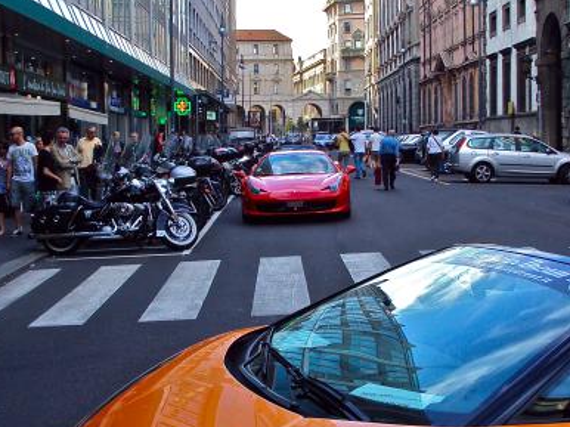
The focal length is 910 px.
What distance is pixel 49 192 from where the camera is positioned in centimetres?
1519

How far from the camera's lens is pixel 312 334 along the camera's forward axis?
4.01 meters

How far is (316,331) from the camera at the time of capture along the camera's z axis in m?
4.03

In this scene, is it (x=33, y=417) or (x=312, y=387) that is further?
(x=33, y=417)

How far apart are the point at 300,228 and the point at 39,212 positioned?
15.8 ft

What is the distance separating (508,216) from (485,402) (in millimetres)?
14950

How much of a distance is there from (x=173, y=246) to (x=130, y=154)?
16.3ft

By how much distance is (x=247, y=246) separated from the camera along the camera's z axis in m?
14.6

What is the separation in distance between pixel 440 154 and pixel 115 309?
22.3 metres

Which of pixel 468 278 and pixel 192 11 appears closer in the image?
pixel 468 278

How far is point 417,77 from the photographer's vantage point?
261 feet

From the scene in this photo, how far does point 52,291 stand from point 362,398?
856 cm

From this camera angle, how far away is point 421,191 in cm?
2500

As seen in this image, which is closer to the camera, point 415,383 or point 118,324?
point 415,383

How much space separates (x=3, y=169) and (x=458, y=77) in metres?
46.8

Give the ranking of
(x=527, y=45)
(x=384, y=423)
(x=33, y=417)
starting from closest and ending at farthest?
(x=384, y=423)
(x=33, y=417)
(x=527, y=45)

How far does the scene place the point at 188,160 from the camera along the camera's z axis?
21.2 m

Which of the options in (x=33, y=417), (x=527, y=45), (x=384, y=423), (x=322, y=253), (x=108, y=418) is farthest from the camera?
(x=527, y=45)

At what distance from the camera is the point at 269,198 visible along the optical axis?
1735 centimetres

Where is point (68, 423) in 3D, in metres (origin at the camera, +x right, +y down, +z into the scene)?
(-1.36, 1.32, 5.72)

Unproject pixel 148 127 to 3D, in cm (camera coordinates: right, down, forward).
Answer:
(-781, -489, 5263)

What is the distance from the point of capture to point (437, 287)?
3.88m

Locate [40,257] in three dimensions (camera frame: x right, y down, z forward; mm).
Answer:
(-3771, 688, 14162)
